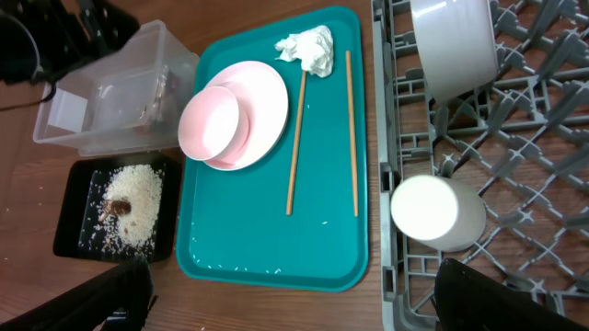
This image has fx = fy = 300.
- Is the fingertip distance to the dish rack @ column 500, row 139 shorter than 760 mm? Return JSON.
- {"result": true}
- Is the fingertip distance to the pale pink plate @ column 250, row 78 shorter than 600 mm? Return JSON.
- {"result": true}
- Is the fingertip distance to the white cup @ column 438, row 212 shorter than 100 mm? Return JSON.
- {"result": false}
